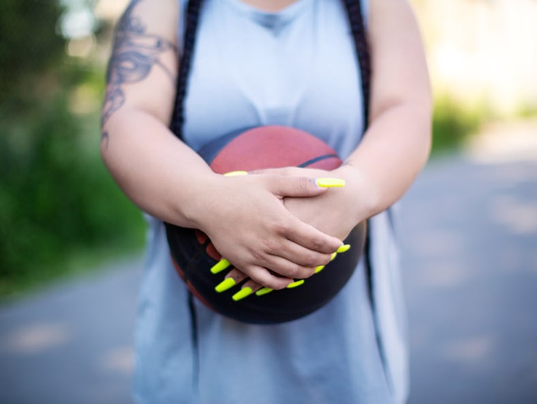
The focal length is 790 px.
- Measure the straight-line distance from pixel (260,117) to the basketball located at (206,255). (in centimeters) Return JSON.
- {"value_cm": 20.1}
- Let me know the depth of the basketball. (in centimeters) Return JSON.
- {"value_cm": 94.0}
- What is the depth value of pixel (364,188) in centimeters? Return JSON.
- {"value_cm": 91.8}
